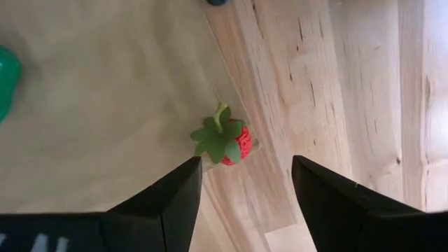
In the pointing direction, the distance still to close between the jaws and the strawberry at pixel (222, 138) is 1.5 inches.
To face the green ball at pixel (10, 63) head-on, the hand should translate 5.2 inches to the left and 1.7 inches up.
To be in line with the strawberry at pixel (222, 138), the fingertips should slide 0.5 inches to the left.
